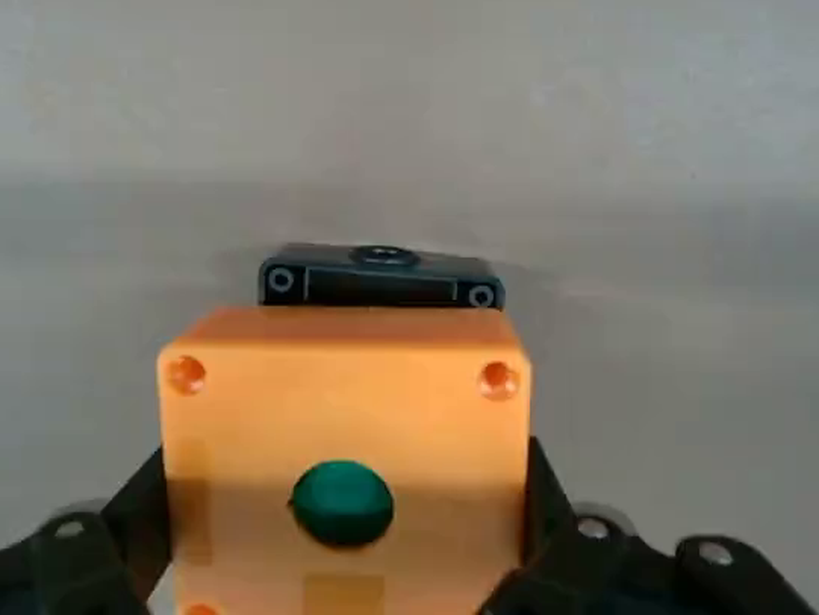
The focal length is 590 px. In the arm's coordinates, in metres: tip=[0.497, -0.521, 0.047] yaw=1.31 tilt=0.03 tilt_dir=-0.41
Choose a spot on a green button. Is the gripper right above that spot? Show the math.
Green button: at (342, 503)
Spot straight below the gripper: (356, 450)
Offset right in the image ≈ 0.000 m
Offset up in the image ≈ 0.003 m
Image right, in the arm's axes = (cos(yaw), sin(yaw)) = (cos(1.31), sin(1.31)) = (0.258, 0.966)
Image up, in the arm's axes = (-sin(yaw), cos(yaw)) = (-0.966, 0.258)
Move = offset right × image right + offset up × image up = 0.000 × (0.258, 0.966) + 0.003 × (-0.966, 0.258) = (-0.003, 0.001) m
Target = tip + move = (0.497, -0.521) + (-0.003, 0.001) = (0.494, -0.520) m
Length of the move = √((-0.003)² + 0.001²) = 0.003 m
Lined up (within 0.02 m)? 0.003 < 0.02, so yes
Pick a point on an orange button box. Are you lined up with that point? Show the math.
Orange button box: at (339, 402)
Spot straight below the gripper: (356, 450)
Offset right in the image ≈ -0.001 m
Offset up in the image ≈ 0.026 m
Image right, in the arm's axes = (cos(yaw), sin(yaw)) = (cos(1.31), sin(1.31)) = (0.258, 0.966)
Image up, in the arm's axes = (-sin(yaw), cos(yaw)) = (-0.966, 0.258)
Move = offset right × image right + offset up × image up = -0.001 × (0.258, 0.966) + 0.026 × (-0.966, 0.258) = (-0.025, 0.006) m
Target = tip + move = (0.497, -0.521) + (-0.025, 0.006) = (0.472, -0.515) m
Length of the move = √((-0.025)² + 0.006²) = 0.026 m
Lined up (within 0.02 m)? 0.026 ≥ 0.02, so no
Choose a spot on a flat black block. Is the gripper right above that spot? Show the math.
Flat black block: at (383, 277)
Spot straight below the gripper: (356, 450)
Offset right in the image ≈ 0.008 m
Offset up in the image ≈ 0.044 m
Image right, in the arm's axes = (cos(yaw), sin(yaw)) = (cos(1.31), sin(1.31)) = (0.258, 0.966)
Image up, in the arm's axes = (-sin(yaw), cos(yaw)) = (-0.966, 0.258)
Move = offset right × image right + offset up × image up = 0.008 × (0.258, 0.966) + 0.044 × (-0.966, 0.258) = (-0.040, 0.019) m
Target = tip + move = (0.497, -0.521) + (-0.040, 0.019) = (0.457, -0.502) m
Length of the move = √((-0.040)² + 0.019²) = 0.044 m
Lined up (within 0.02 m)? 0.044 ≥ 0.02, so no
